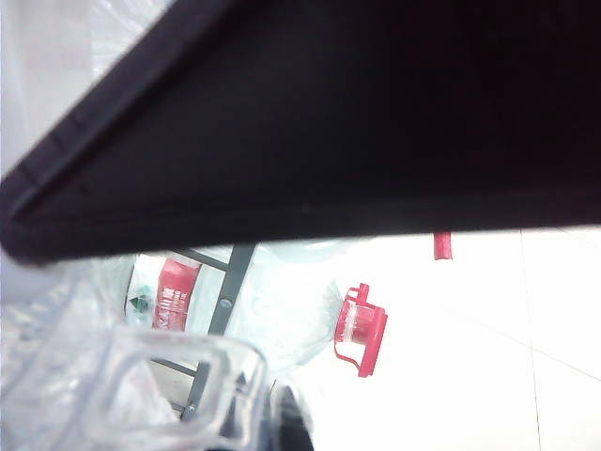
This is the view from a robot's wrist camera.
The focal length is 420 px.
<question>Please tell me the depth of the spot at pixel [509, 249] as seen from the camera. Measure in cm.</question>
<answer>137.2</answer>
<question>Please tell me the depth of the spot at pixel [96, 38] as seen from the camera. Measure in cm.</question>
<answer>33.9</answer>
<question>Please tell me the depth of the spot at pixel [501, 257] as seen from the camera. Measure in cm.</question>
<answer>132.9</answer>
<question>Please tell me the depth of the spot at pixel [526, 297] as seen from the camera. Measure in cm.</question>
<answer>124.0</answer>
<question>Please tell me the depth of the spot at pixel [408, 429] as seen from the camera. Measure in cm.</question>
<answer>86.6</answer>
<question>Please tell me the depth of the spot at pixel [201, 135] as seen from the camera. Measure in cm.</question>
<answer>6.2</answer>
